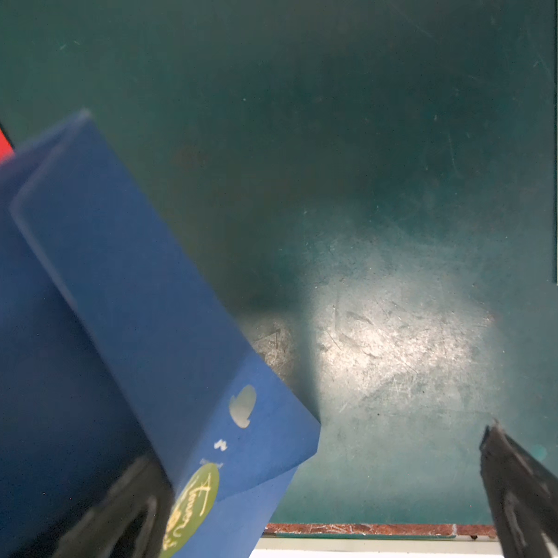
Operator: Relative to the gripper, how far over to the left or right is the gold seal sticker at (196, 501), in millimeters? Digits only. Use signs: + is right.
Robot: -43
